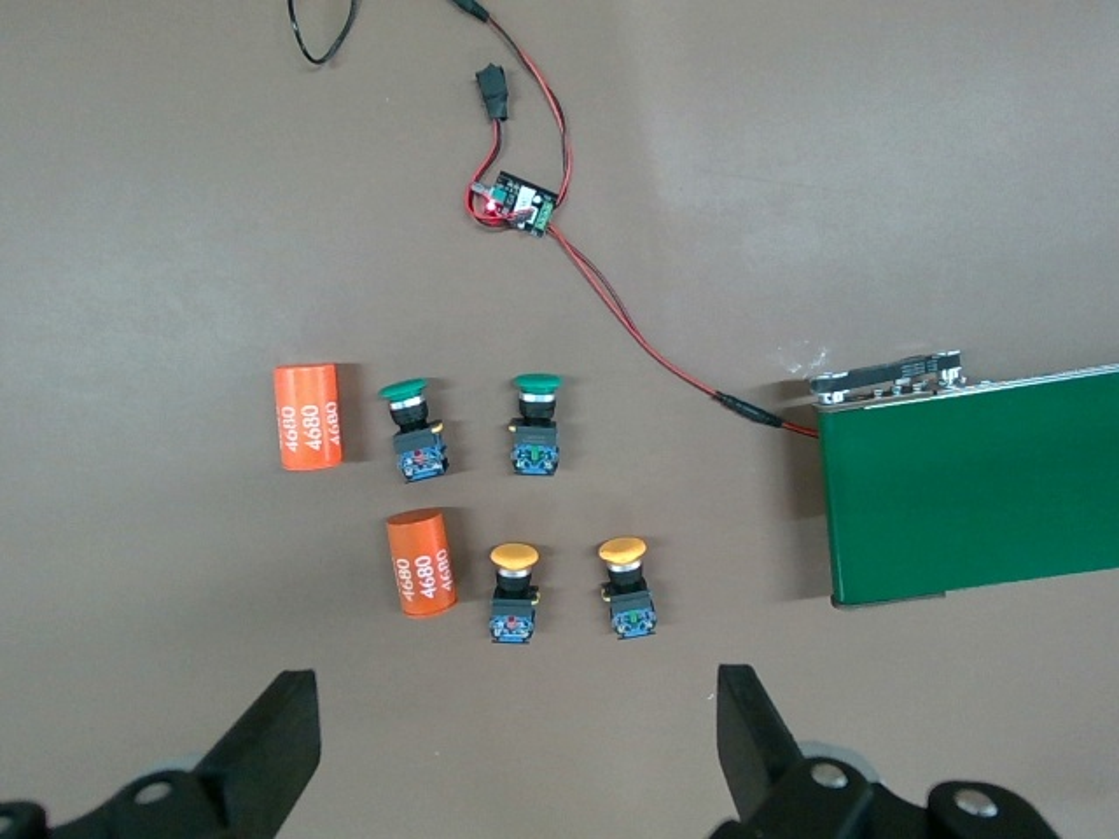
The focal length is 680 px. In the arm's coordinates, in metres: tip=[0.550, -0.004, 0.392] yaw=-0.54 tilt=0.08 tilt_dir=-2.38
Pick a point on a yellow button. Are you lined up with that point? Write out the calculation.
Yellow button: pixel (514, 554)
Spot straight below the gripper: (563, 421)
Error right in the picture ≈ -0.041 m
Error up in the picture ≈ -0.107 m
Picture right, in the arm's axes = (cos(yaw), sin(yaw)) = (cos(-0.54), sin(-0.54)) = (0.858, -0.514)
Picture up, in the arm's axes = (-sin(yaw), cos(yaw)) = (0.514, 0.858)
Move = error right · picture right + error up · picture up = -0.041 · (0.858, -0.514) + (-0.107) · (0.514, 0.858) = (-0.090, -0.071) m
Target = tip + move = (0.550, -0.004) + (-0.090, -0.071) = (0.460, -0.075) m
Length of the move = √((-0.090)² + (-0.071)²) = 0.115 m
Lined up (within 0.02 m)? 0.115 ≥ 0.02, so no
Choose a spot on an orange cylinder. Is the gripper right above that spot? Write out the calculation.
Orange cylinder: pixel (308, 427)
Spot straight below the gripper: (563, 421)
Error right in the picture ≈ -0.196 m
Error up in the picture ≈ 0.005 m
Picture right, in the arm's axes = (cos(yaw), sin(yaw)) = (cos(-0.54), sin(-0.54)) = (0.858, -0.514)
Picture up, in the arm's axes = (-sin(yaw), cos(yaw)) = (0.514, 0.858)
Move = error right · picture right + error up · picture up = -0.196 · (0.858, -0.514) + 0.005 · (0.514, 0.858) = (-0.166, 0.105) m
Target = tip + move = (0.550, -0.004) + (-0.166, 0.105) = (0.384, 0.101) m
Length of the move = √((-0.166)² + 0.105²) = 0.196 m
Lined up (within 0.02 m)? 0.196 ≥ 0.02, so no
